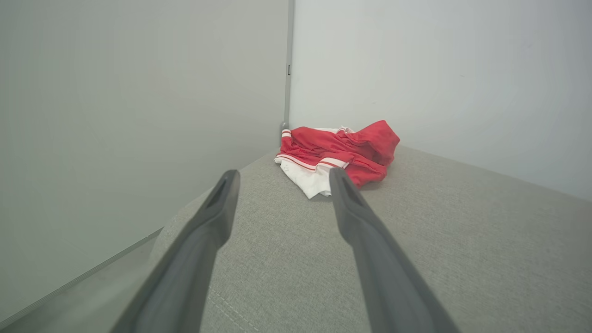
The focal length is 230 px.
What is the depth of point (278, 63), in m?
0.788
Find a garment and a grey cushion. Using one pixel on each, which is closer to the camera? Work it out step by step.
Garment: at (319, 149), depth ≈ 39.2 cm
Grey cushion: at (492, 232), depth ≈ 27.5 cm
Compare the depths: 27.5 < 39.2
Answer: grey cushion
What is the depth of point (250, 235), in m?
0.284
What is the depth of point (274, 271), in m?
0.245
